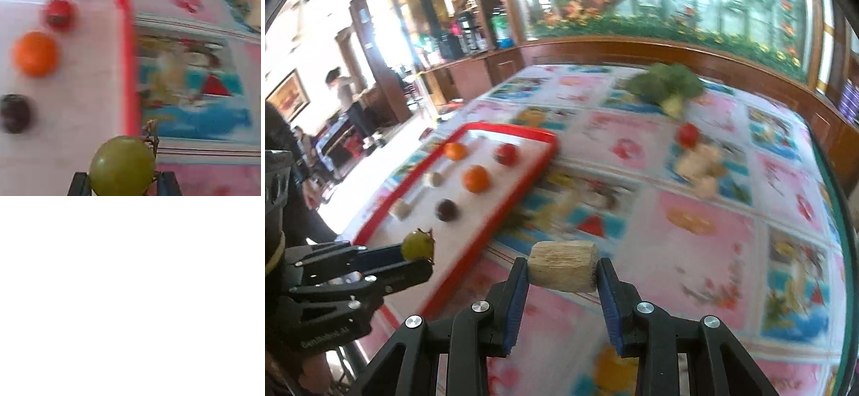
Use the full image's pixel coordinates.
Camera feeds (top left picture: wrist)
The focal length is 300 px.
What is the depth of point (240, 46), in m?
0.307
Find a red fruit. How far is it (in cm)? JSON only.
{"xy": [60, 13], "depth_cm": 24.5}
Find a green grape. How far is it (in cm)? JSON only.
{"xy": [122, 169], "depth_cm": 10.7}
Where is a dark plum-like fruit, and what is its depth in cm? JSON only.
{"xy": [13, 113], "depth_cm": 18.6}
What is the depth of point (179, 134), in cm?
22.8
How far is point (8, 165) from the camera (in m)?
0.185
